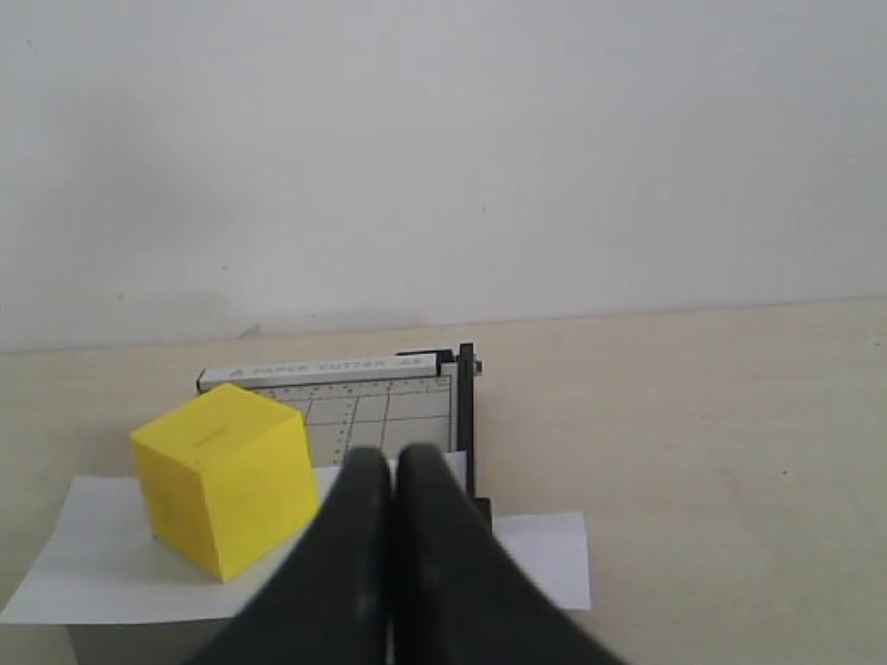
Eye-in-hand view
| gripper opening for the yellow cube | 3.5 in |
